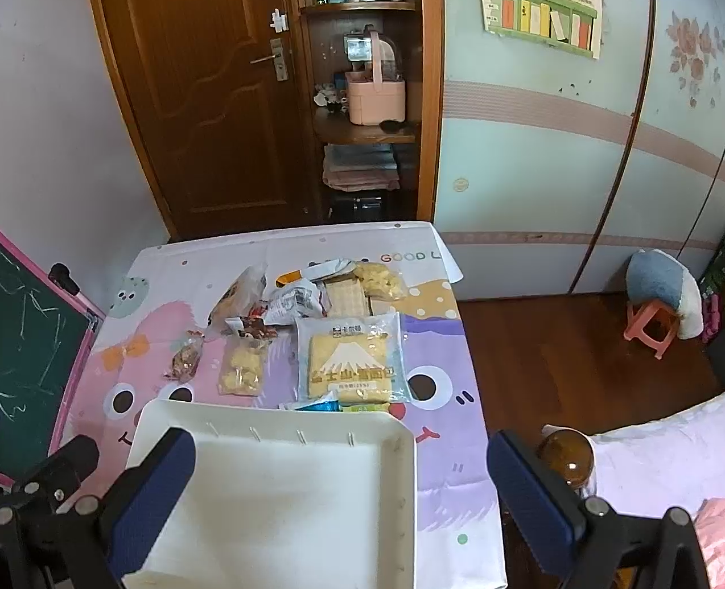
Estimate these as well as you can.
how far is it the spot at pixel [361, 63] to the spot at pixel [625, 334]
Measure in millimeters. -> 1627 mm
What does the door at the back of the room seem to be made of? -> The door seems to be made of brown wood.
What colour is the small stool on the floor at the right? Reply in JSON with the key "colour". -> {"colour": "orange-pink"}
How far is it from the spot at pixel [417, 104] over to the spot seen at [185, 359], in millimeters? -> 848 mm
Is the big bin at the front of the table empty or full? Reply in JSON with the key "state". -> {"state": "empty"}
